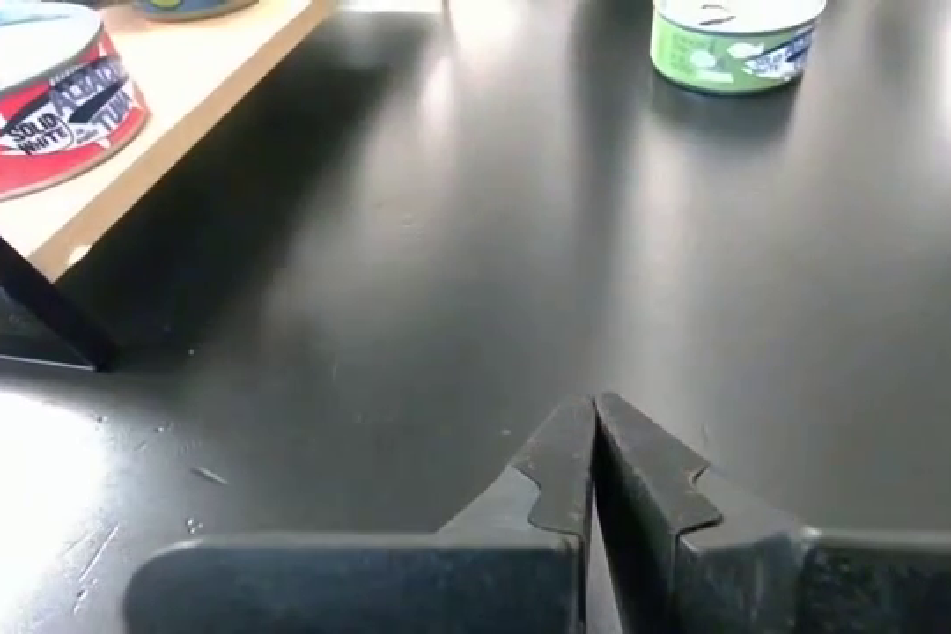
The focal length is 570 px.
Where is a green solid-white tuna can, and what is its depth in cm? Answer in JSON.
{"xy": [729, 46], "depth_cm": 27.1}
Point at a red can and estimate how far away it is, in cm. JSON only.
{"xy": [60, 103], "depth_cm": 18.5}
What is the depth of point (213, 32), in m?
0.273
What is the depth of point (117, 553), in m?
0.153
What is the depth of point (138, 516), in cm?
15.9
